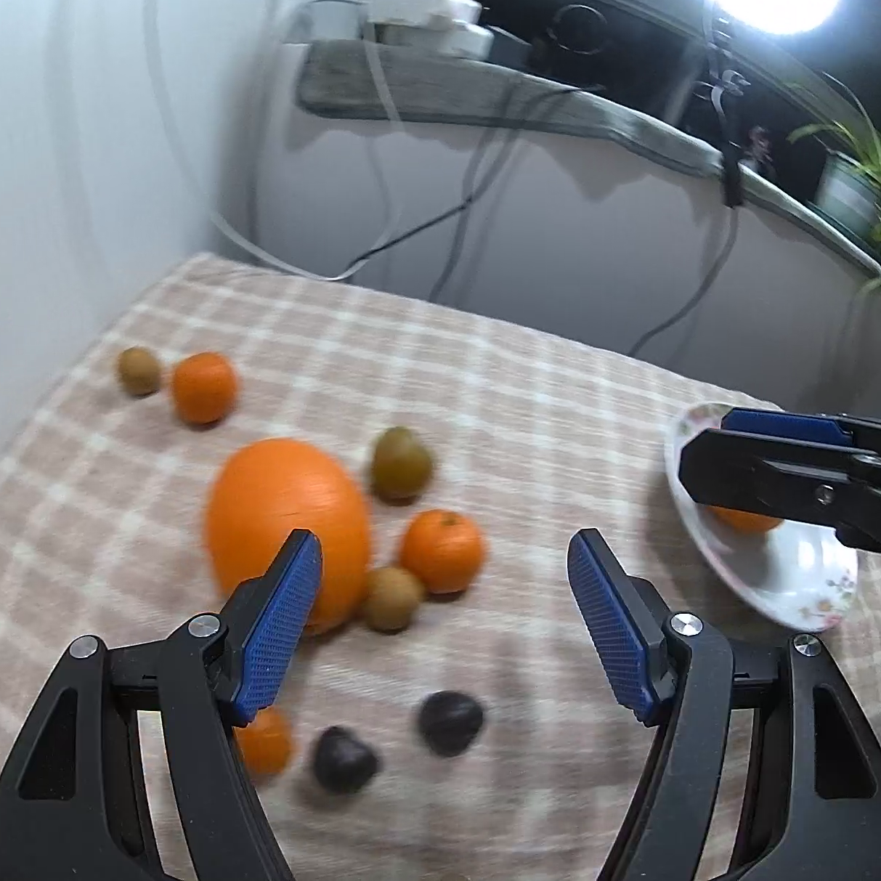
The depth at the green-brown fruit at x=403, y=463 is 201 mm.
The real width of the green-brown fruit at x=403, y=463 is roughly 28 mm.
The distance from the camera to the white flower-printed plate at x=794, y=574 comes out to 212 mm.
